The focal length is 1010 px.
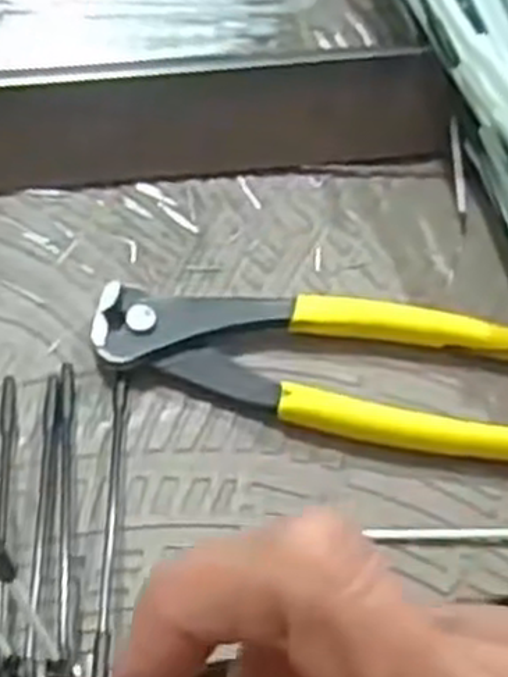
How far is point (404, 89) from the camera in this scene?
36.0cm

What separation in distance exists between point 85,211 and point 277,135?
7.3cm

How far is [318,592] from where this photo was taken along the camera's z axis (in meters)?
0.14

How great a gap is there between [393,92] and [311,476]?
0.453 ft

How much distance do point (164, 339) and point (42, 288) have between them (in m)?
0.05

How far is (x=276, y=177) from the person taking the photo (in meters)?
0.37

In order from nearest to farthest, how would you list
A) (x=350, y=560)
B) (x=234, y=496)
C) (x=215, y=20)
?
(x=350, y=560), (x=234, y=496), (x=215, y=20)

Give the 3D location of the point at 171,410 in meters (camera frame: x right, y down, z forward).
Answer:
(-0.027, 0.024, 0.330)

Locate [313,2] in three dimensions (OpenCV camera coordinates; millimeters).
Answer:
(23, -130, 405)

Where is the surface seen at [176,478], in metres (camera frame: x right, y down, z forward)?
(-0.025, 0.045, 0.320)

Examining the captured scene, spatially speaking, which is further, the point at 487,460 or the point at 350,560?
the point at 487,460

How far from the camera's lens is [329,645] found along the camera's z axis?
142mm

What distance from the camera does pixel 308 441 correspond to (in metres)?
0.33

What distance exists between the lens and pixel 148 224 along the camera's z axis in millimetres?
360

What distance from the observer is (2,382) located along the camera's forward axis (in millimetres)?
331

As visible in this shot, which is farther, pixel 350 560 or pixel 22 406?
pixel 22 406

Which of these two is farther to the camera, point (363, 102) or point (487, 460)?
point (363, 102)

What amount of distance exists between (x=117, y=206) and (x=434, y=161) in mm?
115

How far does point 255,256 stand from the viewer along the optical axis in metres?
0.36

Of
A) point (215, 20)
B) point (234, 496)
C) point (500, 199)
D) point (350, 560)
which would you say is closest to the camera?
point (350, 560)

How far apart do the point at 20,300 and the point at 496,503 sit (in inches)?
6.78

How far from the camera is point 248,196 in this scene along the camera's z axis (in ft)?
1.20

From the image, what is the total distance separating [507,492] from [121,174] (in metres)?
0.17
